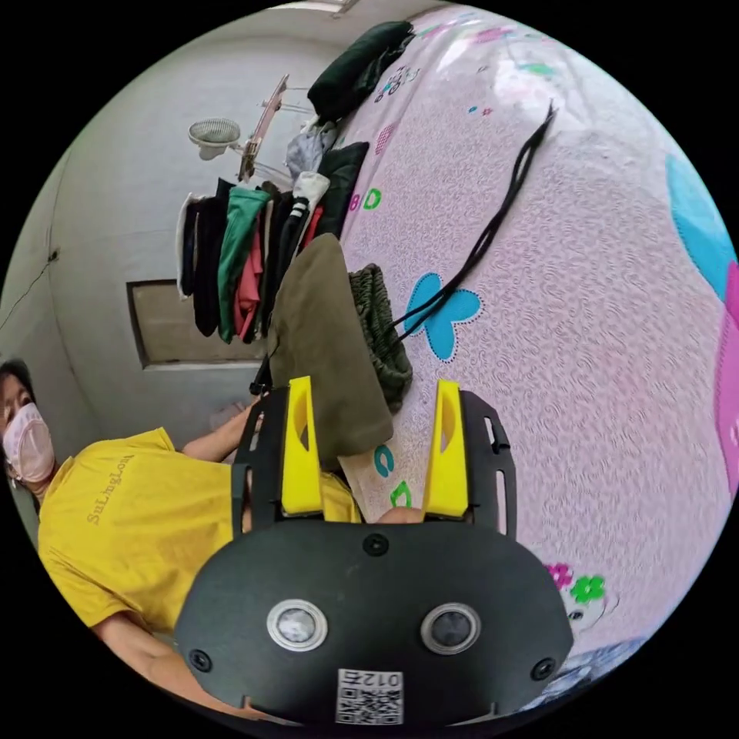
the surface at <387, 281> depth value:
311 mm
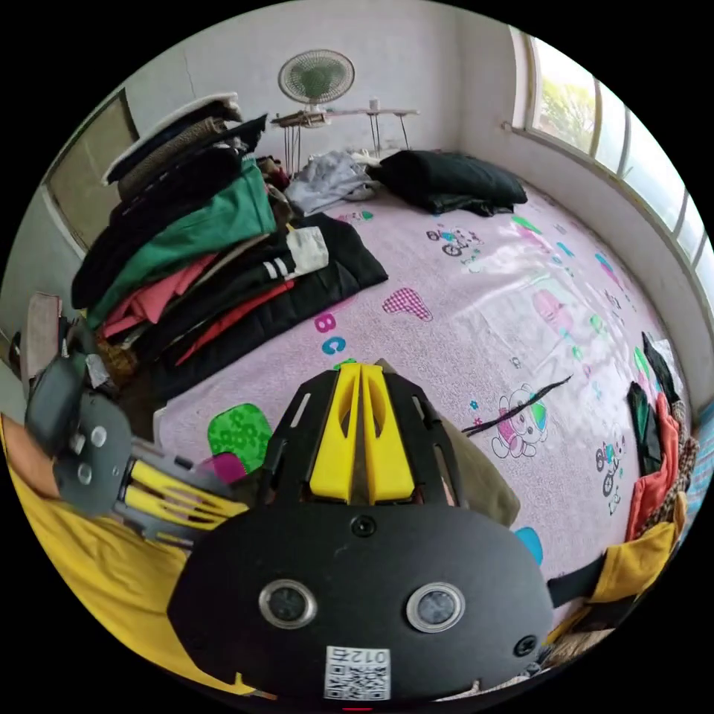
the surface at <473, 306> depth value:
450 mm
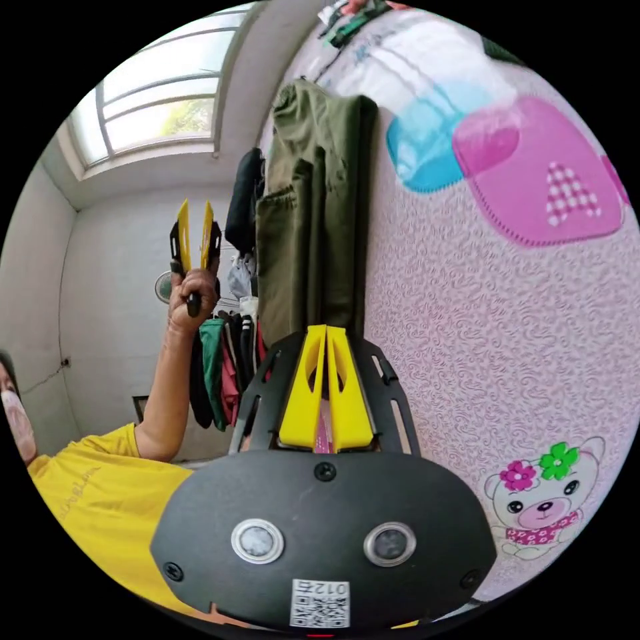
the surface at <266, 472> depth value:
42 mm
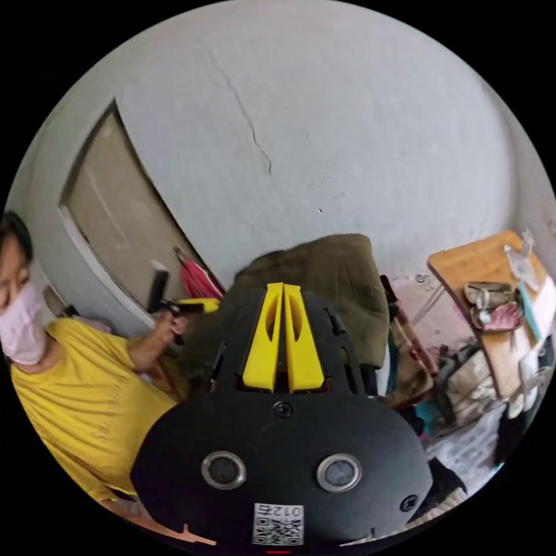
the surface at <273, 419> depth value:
42 mm
